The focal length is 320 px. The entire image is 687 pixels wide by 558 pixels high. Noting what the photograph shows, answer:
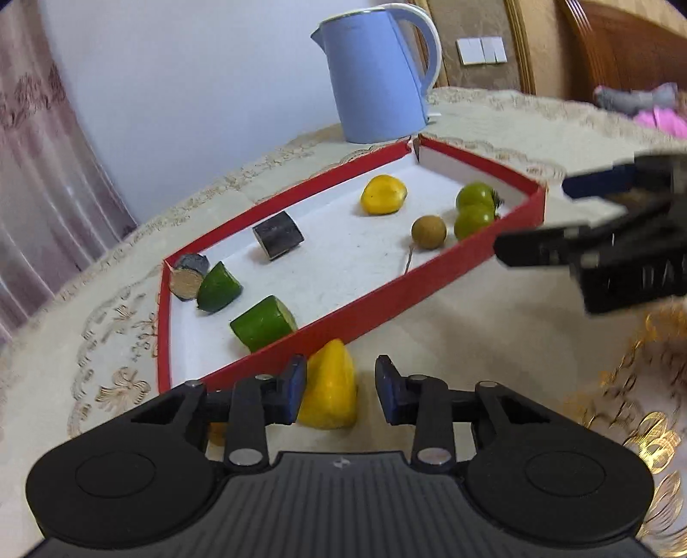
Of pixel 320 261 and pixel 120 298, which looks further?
pixel 120 298

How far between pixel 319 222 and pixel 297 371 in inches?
8.55

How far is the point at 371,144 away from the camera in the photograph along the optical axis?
0.49 meters

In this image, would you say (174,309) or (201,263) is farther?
(201,263)

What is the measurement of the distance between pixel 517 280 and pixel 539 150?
256 millimetres

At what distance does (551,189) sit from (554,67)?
1.02 meters

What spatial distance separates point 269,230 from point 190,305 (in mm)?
102

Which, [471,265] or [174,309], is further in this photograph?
[174,309]

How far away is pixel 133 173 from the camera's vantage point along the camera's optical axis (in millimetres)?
1005

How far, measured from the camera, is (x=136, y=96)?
0.83m

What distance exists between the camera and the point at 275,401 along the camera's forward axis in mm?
95

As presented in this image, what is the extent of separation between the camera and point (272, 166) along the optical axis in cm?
53.0

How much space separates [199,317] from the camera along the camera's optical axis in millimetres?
256

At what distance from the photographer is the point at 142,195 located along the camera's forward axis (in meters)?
1.07

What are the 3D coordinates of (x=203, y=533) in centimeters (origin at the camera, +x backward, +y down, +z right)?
(-3.8, 4.1, -2.3)

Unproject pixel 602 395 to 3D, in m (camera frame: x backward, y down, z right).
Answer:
(-0.112, 0.055, 0.129)

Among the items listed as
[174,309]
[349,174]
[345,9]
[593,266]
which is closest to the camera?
[593,266]

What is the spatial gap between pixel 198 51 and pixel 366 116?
2.654ft

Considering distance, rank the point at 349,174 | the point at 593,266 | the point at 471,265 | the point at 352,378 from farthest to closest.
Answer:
1. the point at 349,174
2. the point at 471,265
3. the point at 352,378
4. the point at 593,266

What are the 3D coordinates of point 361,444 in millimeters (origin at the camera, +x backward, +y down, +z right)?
(-146, 79, 10)

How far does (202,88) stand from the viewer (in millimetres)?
886

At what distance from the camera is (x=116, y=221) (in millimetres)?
1052

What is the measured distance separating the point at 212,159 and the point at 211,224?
811 mm
